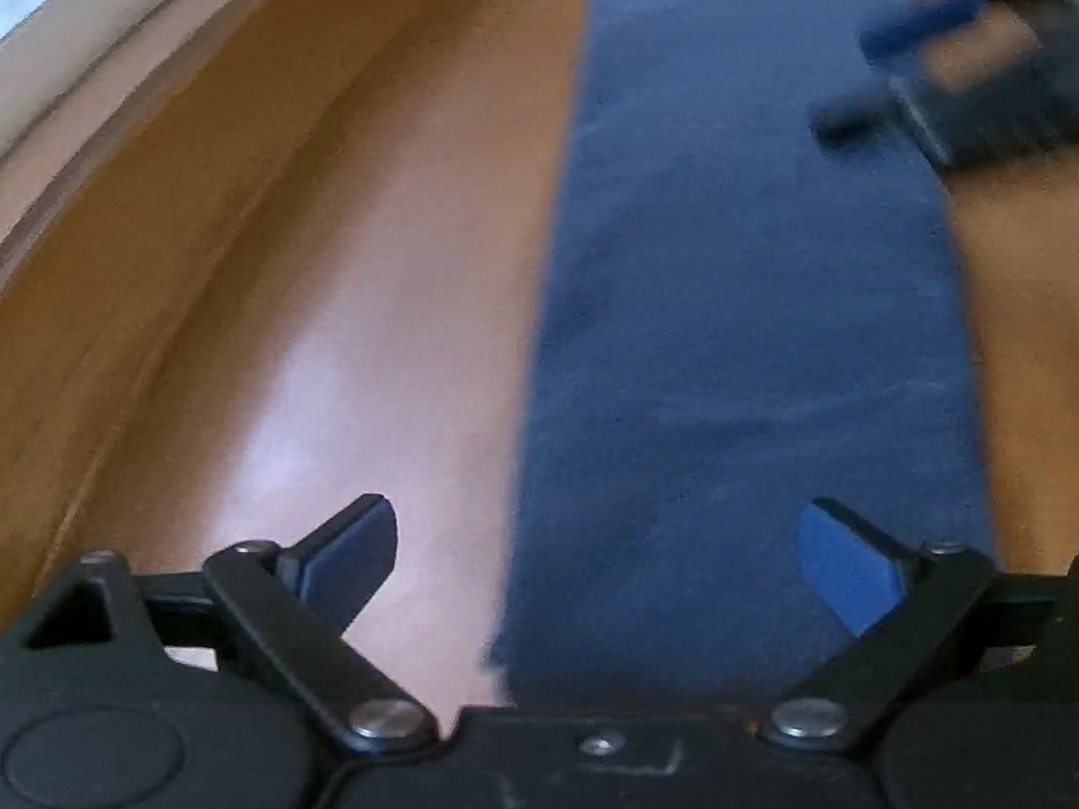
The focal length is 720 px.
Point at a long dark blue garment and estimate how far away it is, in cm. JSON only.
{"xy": [755, 332], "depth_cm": 24.7}
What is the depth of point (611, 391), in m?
0.24
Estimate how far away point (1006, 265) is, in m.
0.25
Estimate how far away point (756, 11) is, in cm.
39.2
